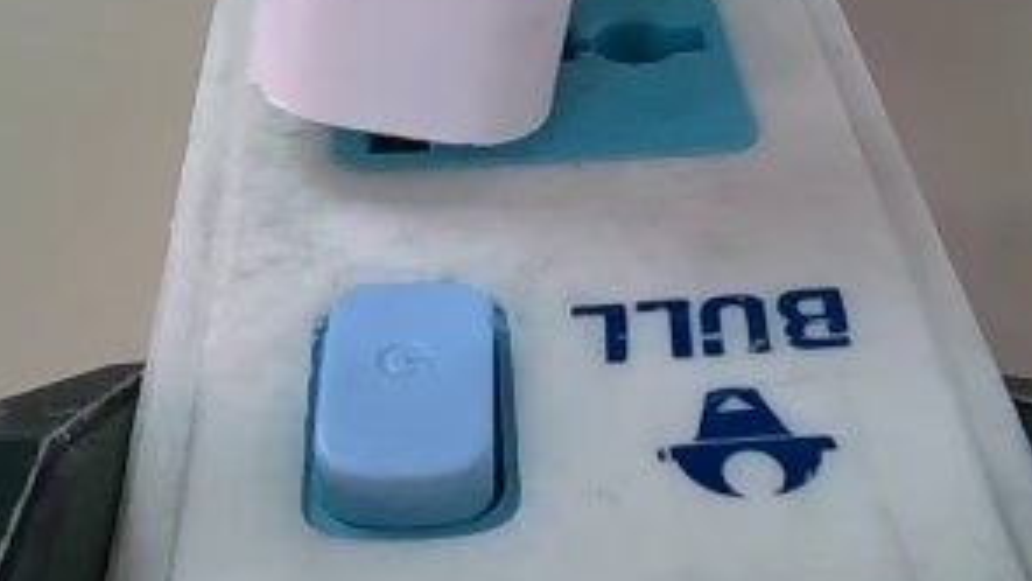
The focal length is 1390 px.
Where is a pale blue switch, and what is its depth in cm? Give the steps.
Location: (411, 351)
Endpoints: (316, 407), (495, 407)
Size in pixels = 495 - 316 = 179 px
True size: about 1.0 cm
Distance from the camera = focal length * true size / size in pixels = 1390 * 1.0 / 179 = 7.8 cm
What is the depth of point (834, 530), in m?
0.075
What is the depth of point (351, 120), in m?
0.097
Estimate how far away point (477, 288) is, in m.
0.091
